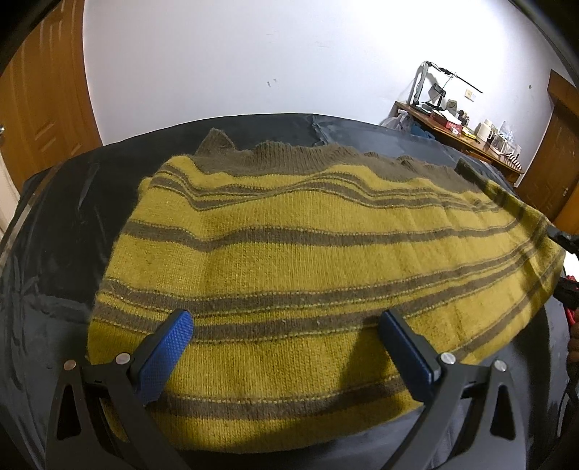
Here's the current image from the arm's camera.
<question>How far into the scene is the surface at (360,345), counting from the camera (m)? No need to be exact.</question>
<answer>The depth is 0.10m.</answer>
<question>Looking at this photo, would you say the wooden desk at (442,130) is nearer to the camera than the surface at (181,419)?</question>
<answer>No</answer>
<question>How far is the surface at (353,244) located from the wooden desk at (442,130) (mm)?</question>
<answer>About 1538mm.</answer>
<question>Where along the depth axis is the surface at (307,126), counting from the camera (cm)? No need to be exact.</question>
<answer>35cm, roughly.</answer>
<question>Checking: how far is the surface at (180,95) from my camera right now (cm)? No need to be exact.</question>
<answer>The surface at (180,95) sits about 112cm away.</answer>
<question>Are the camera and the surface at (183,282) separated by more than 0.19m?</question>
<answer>No</answer>
